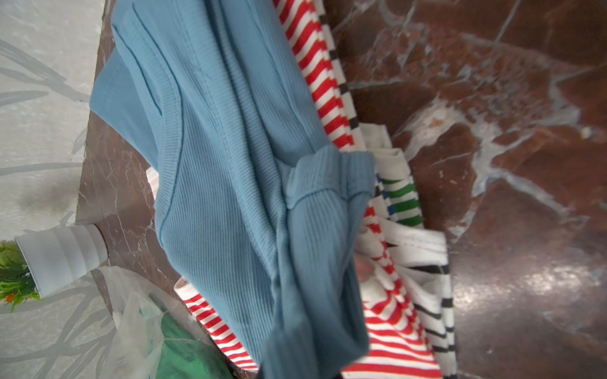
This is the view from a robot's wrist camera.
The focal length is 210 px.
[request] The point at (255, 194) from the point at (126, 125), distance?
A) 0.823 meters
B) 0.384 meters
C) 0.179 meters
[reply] C
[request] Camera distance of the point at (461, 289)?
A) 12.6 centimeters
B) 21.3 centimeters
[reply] A
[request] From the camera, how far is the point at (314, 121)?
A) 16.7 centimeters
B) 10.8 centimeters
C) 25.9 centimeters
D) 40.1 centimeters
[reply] B
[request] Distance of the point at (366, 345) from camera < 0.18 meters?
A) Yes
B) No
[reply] A
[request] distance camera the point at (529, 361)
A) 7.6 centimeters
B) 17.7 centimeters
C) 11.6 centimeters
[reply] C
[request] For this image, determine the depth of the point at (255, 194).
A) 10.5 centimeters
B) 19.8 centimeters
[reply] A
